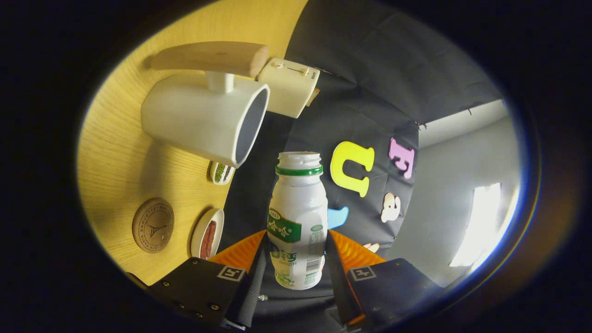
<question>From where the camera sits, does the small white plastic bottle near x=297, y=217 lie nearer than the small dish near x=222, y=173? True or false?</question>
<answer>true</answer>
<question>At what distance from the camera does the surface at x=414, y=236 appear? I need it in m. A rough figure will do.</question>
<answer>1.17 m</answer>
<question>What distance separates the surface at x=376, y=101 from the camera? I need it in m. A rough figure will do.</question>
<answer>0.98 m</answer>
<question>Tell me by how much the cream toaster near x=289, y=87 is farther from the camera than the white cup near x=203, y=118. I need it in m. A rough figure will do.</question>
<answer>0.32 m</answer>
